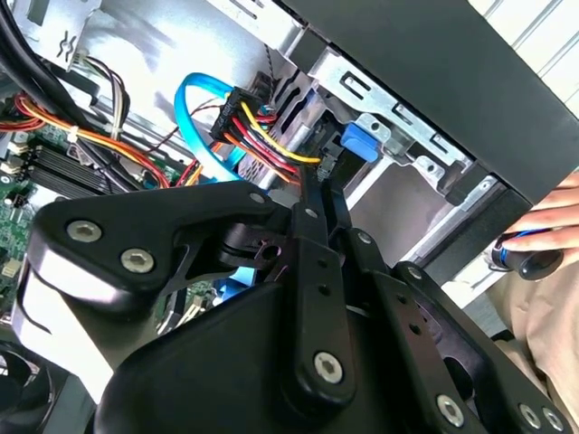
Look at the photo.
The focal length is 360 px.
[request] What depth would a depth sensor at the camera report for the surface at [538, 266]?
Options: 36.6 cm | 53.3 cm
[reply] 36.6 cm
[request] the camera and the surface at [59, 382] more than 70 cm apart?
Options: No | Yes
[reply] No
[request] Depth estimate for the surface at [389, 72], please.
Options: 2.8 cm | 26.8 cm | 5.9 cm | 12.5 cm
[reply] 12.5 cm
